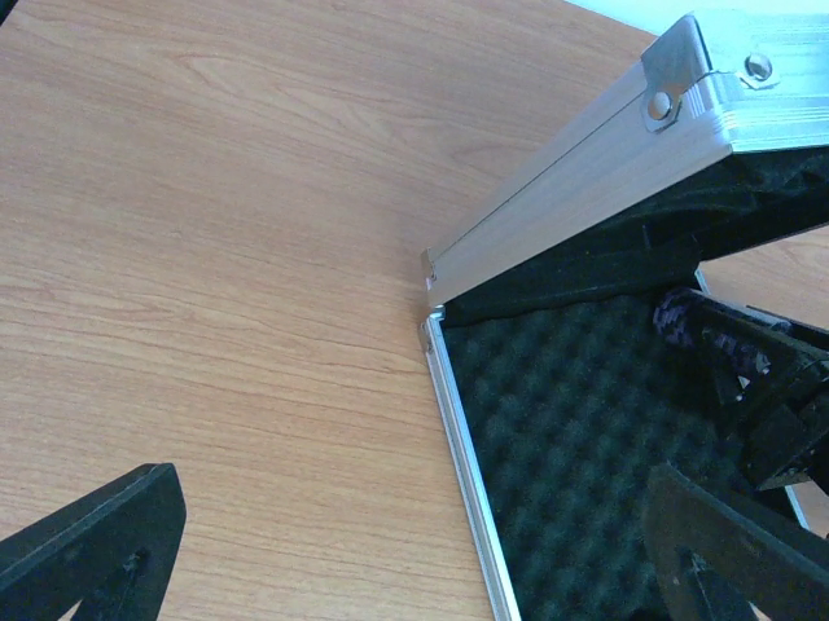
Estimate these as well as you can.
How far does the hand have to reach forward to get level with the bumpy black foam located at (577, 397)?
Something like 193 mm.
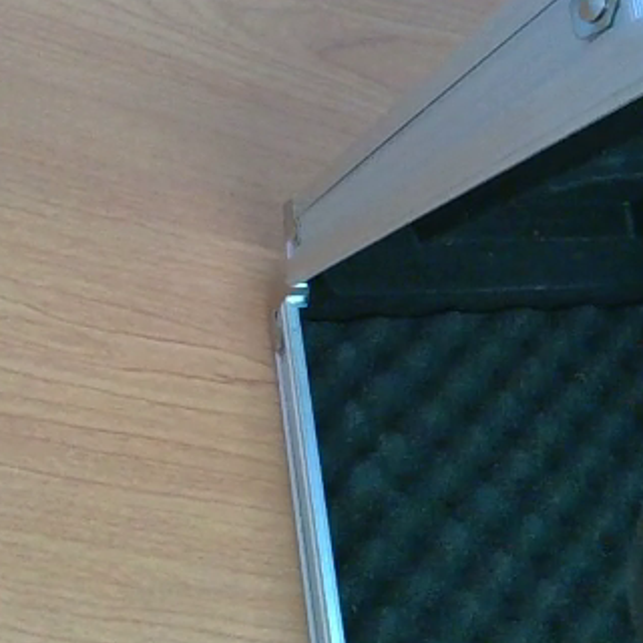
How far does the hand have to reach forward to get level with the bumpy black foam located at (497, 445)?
Something like 189 mm.
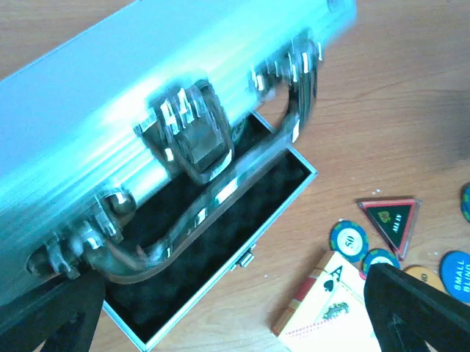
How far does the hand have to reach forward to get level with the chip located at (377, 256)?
Something like 152 mm.
